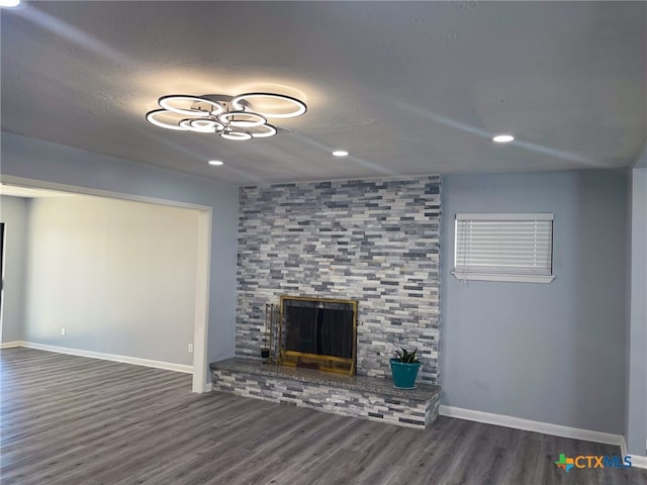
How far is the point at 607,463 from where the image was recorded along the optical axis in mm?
3951

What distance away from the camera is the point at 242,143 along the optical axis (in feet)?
12.7

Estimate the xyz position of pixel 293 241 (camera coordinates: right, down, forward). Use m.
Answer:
(-0.35, -0.01, 5.89)

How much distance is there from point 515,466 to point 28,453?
3.74 metres

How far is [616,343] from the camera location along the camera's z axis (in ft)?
14.5

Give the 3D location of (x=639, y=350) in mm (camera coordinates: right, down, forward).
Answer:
(2480, 845, 3887)

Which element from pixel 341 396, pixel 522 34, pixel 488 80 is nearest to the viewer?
pixel 522 34

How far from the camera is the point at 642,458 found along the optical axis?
388 cm

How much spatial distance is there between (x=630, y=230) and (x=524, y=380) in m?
1.69

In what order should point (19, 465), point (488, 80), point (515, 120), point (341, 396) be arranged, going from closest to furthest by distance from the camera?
point (488, 80) → point (515, 120) → point (19, 465) → point (341, 396)

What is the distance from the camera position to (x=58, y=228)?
7.90 meters

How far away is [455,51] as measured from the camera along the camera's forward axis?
2.03 metres

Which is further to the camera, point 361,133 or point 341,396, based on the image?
point 341,396

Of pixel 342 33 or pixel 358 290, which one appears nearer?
pixel 342 33

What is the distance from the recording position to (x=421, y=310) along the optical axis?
5109mm

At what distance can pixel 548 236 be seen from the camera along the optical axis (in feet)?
15.4

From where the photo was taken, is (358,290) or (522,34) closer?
(522,34)

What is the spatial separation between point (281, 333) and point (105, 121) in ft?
10.8

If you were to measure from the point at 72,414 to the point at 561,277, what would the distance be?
4.82 metres

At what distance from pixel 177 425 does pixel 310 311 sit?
74.1 inches

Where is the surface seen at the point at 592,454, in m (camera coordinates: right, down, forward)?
(2.25, 1.77, 4.13)

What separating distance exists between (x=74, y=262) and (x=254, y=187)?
3.59 meters

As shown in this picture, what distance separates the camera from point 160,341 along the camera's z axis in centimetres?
685
